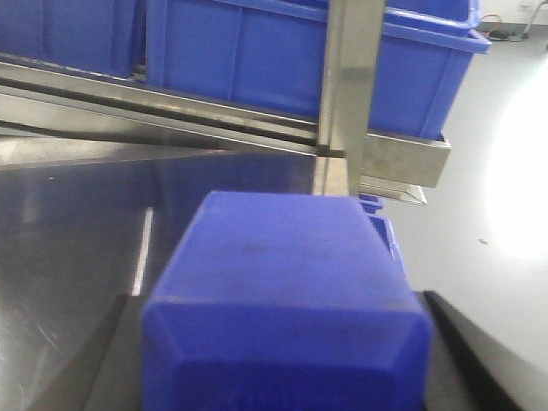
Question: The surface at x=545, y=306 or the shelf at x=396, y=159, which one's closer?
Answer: shelf at x=396, y=159

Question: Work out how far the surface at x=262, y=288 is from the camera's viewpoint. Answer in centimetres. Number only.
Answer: 7.8

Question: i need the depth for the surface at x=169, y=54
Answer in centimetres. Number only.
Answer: 70.2

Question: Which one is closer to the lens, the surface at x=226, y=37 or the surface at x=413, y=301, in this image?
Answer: surface at x=413, y=301

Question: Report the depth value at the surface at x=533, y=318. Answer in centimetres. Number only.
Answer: 152.4

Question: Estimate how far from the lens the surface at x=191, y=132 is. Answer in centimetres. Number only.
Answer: 68.4

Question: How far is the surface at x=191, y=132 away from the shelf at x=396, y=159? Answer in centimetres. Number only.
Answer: 29.6

